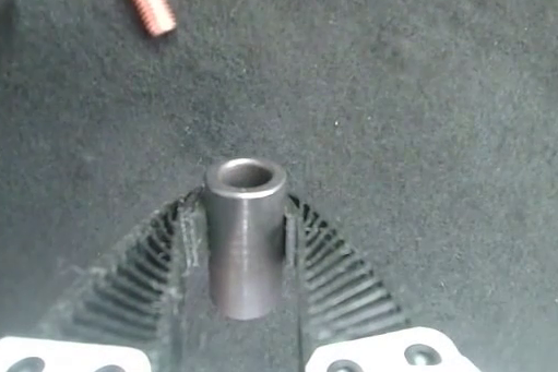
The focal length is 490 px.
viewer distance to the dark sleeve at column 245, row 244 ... 11 cm
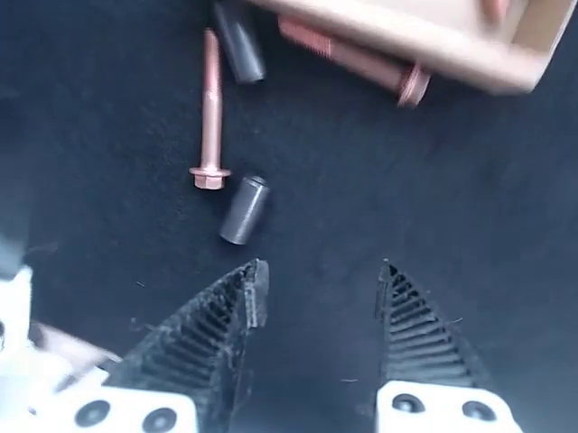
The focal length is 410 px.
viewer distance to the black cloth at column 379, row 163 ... 22 cm
